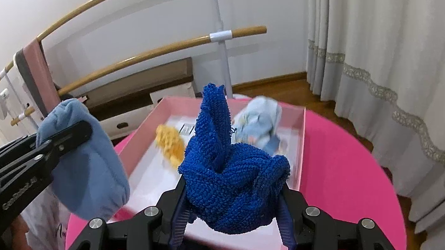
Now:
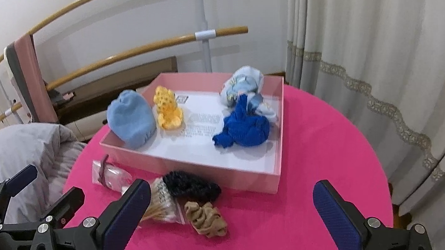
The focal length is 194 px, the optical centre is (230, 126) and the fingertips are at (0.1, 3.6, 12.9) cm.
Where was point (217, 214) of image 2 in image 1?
out of view
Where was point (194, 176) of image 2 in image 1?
[194, 244]
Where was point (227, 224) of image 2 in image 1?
out of view
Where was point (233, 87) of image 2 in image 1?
[243, 128]
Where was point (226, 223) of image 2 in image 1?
out of view
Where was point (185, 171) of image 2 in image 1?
[185, 239]
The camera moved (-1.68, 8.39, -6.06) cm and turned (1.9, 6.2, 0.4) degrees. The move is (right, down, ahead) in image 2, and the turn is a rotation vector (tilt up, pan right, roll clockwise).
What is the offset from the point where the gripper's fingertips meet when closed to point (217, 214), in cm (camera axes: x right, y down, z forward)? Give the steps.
Same point in image 1: out of view, so can't triangulate
Depth ≈ 21.6 cm
Right of the camera ≈ -1.5 cm
Down from the camera ≈ 10.6 cm
From the fingertips = (right, down, depth) − fingertips = (-1.5, 10.6, 21.6) − (0.1, 3.6, 12.9) = (-1.6, 7.0, 8.7) cm
Is that point where the fingertips would close? no
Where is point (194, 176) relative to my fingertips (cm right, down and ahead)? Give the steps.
Same point in image 1: (194, 244)
Lens distortion: too large to triangulate
Depth ≈ 25.2 cm
Right of the camera ≈ -4.9 cm
Down from the camera ≈ 6.7 cm
From the fingertips = (right, down, depth) − fingertips = (-4.9, 6.7, 25.2) − (0.1, 3.6, 12.9) = (-5.0, 3.1, 12.3) cm
Is that point where the fingertips would close? no
